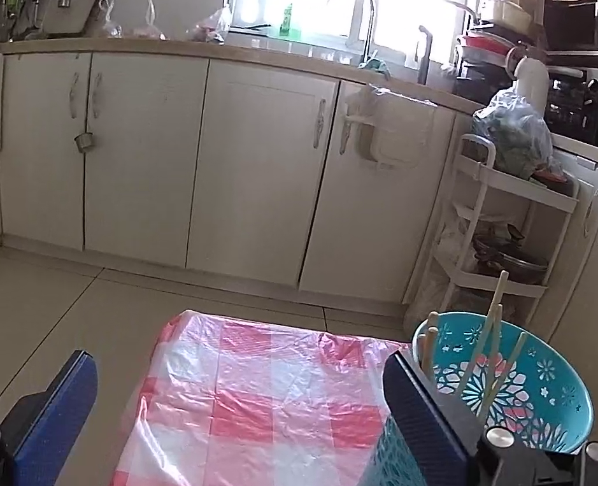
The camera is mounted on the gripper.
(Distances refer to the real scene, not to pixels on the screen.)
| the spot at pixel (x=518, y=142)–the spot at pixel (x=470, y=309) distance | 20.5 inches. |
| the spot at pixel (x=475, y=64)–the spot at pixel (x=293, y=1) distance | 31.5 inches. |
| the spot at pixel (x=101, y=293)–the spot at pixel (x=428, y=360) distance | 45.6 inches. |
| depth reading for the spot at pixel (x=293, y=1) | 57.3 inches. |
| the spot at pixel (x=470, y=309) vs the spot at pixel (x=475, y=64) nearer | The spot at pixel (x=470, y=309). |
